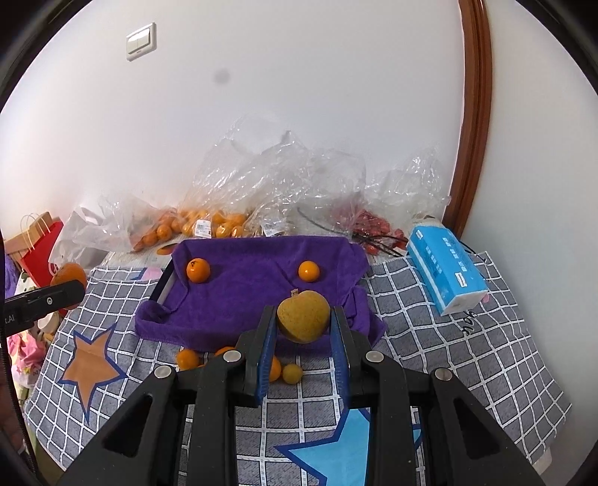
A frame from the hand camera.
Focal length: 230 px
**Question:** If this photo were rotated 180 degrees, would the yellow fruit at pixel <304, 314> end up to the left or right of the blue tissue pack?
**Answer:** right

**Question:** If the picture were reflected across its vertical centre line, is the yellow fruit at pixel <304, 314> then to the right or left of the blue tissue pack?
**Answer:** right

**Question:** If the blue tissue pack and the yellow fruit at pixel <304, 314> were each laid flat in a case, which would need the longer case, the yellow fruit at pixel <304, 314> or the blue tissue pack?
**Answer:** the blue tissue pack

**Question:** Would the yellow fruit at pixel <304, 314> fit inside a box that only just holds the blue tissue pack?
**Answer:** yes

